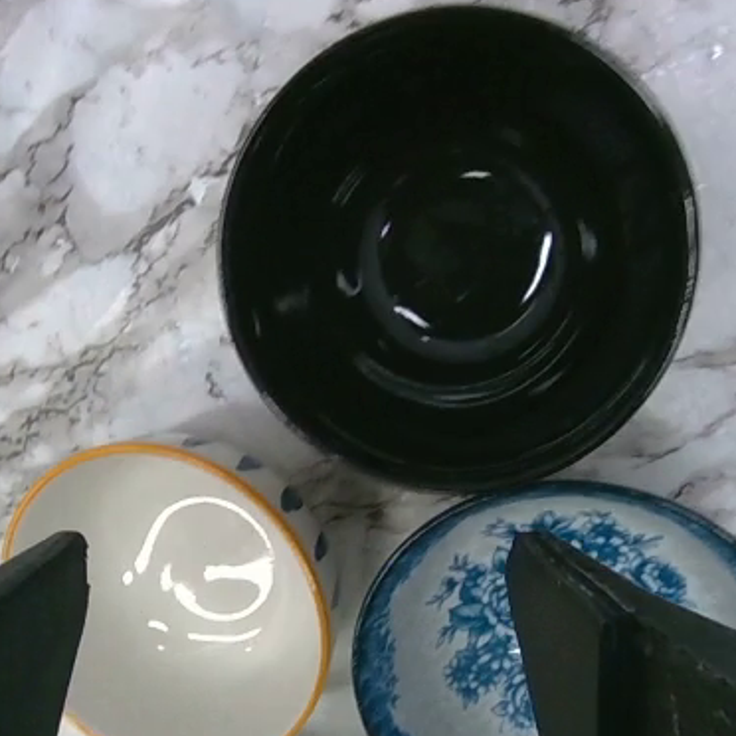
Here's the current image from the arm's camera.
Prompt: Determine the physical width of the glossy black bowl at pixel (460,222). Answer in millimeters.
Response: 111

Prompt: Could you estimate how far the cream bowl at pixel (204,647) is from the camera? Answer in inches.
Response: 11.3

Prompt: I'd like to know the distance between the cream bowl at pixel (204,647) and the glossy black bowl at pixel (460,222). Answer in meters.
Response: 0.174

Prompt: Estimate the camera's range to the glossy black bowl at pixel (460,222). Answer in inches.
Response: 8.8

